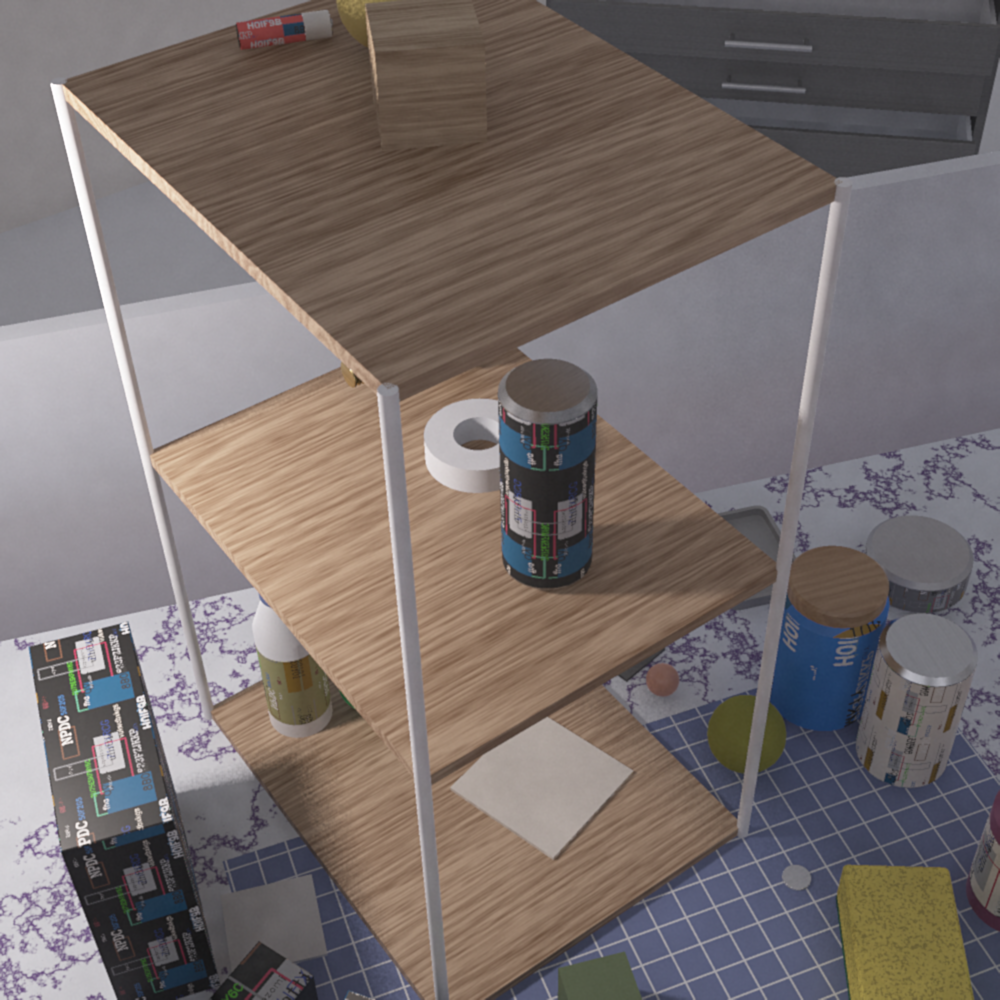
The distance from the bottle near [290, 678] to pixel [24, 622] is 42.5 cm.
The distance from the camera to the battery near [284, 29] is 81.5 cm.
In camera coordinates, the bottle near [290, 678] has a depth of 108.7 cm.
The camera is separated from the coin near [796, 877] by 104.8 cm.
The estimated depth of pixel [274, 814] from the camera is 109.6 cm.
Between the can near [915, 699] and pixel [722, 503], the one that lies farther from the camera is pixel [722, 503].
